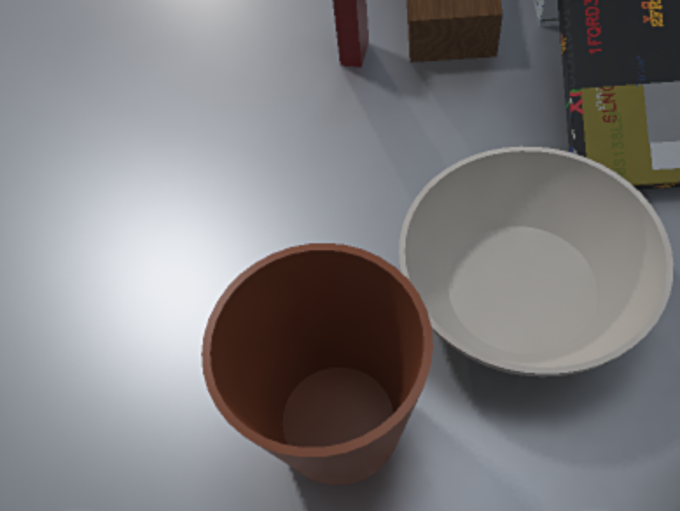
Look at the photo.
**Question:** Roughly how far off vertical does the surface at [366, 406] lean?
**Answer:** 90°.

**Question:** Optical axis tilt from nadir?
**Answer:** 32°.

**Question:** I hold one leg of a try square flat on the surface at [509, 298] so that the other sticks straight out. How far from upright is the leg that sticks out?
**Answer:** 0°.

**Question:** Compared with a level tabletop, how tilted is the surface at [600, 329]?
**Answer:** 49°.

